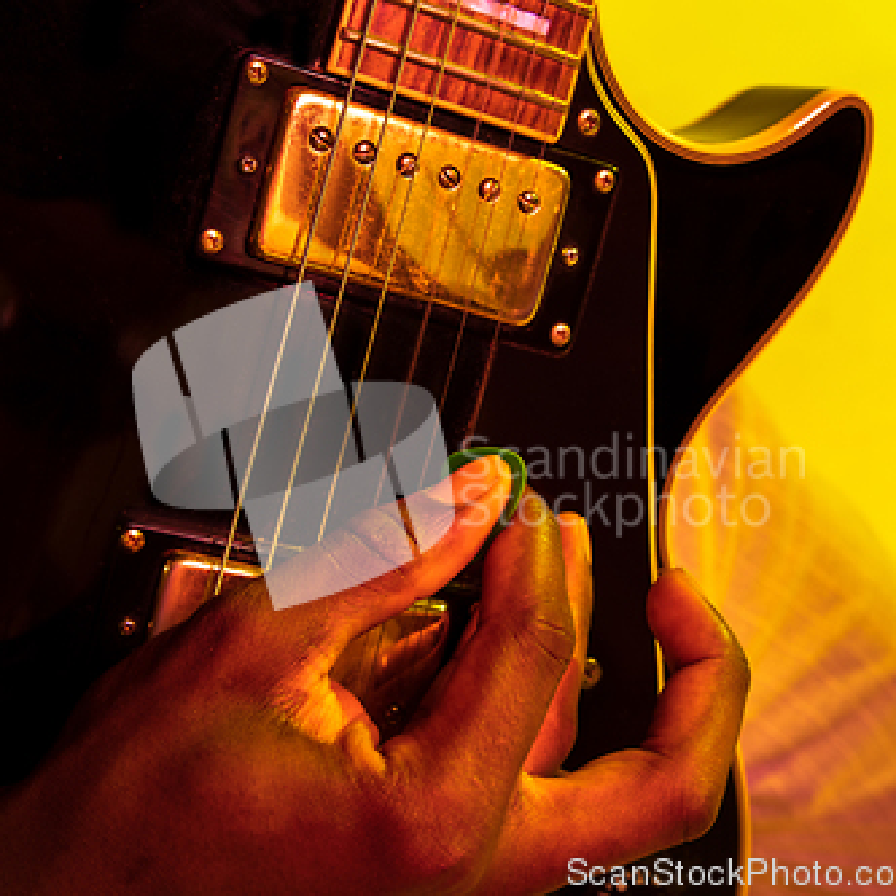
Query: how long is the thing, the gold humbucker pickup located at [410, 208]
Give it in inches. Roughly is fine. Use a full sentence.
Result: Taking its longest dimension, the gold humbucker pickup located at [410, 208] measures about 3 inches.
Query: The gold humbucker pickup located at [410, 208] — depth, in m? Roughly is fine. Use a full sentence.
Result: From the lens, the gold humbucker pickup located at [410, 208] is about 0.23 metres away.
